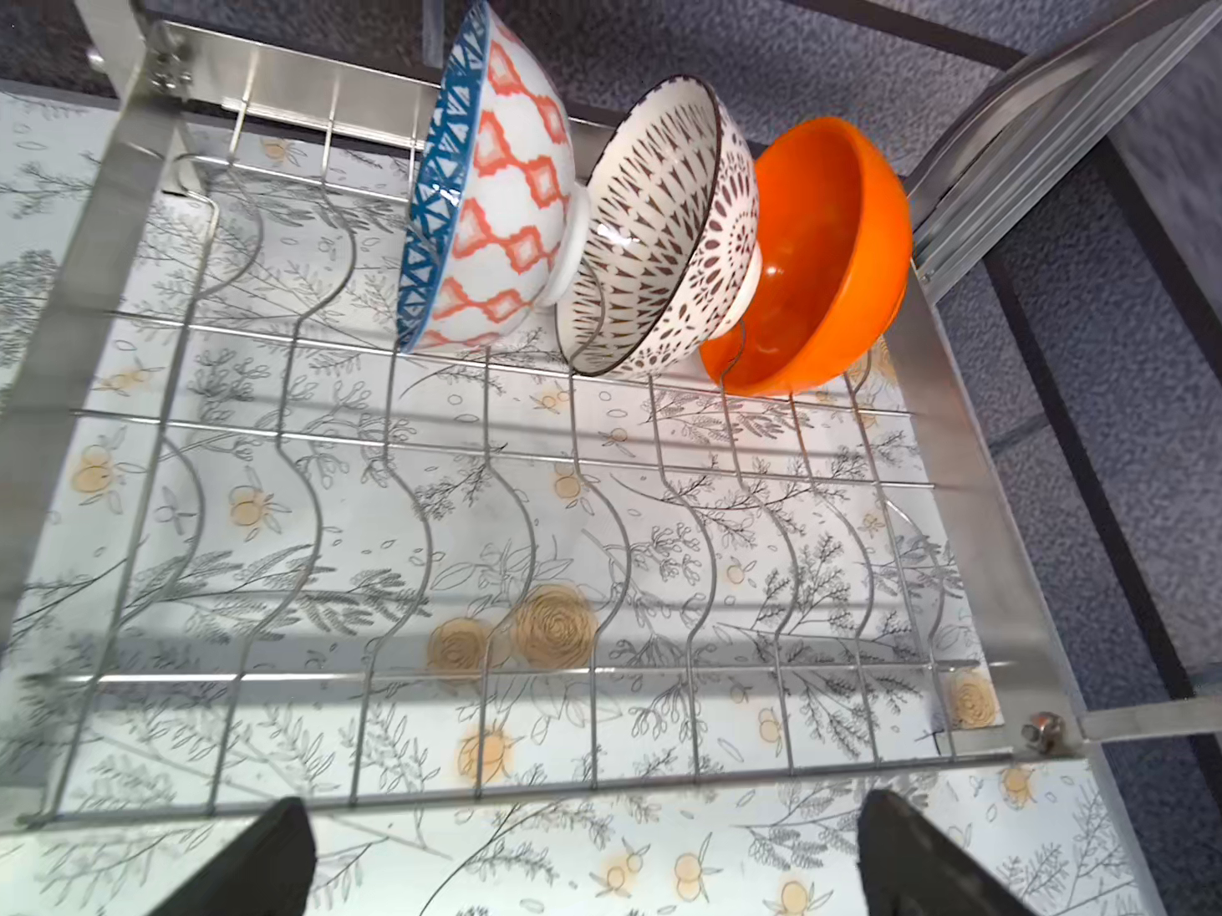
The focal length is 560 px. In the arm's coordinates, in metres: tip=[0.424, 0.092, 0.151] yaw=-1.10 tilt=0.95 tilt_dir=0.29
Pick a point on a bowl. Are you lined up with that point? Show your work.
Bowl: at (833, 221)
Going straight down, the gripper lands at: (498, 816)
Offset right in the picture ≈ 0.125 m
Offset up in the picture ≈ 0.225 m
Picture right, in the arm's axes = (cos(yaw), sin(yaw)) = (cos(-1.10), sin(-1.10)) = (0.454, -0.891)
Picture up, in the arm's axes = (-sin(yaw), cos(yaw)) = (0.891, 0.454)
Move = offset right × picture right + offset up × picture up = 0.125 × (0.454, -0.891) + 0.225 × (0.891, 0.454) = (0.257, -0.009) m
Target = tip + move = (0.424, 0.092) + (0.257, -0.009) = (0.681, 0.083) m
Length of the move = √(0.257² + (-0.009)²) = 0.257 m
Lined up (within 0.02 m)? 0.257 ≥ 0.02, so no
